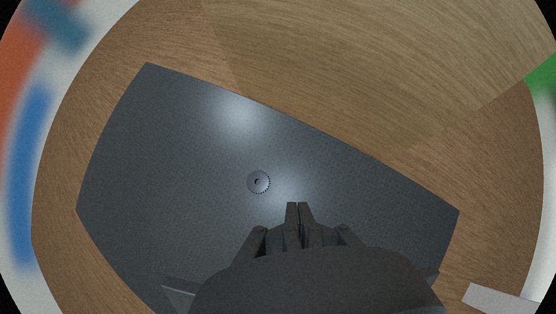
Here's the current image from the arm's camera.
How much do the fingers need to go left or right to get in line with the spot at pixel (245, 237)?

8.4 cm to the left

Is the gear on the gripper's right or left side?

left

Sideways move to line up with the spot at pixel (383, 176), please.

21.0 cm to the right

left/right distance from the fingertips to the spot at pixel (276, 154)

2.3 cm to the left

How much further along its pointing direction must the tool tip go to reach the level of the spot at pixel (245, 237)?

19.2 cm

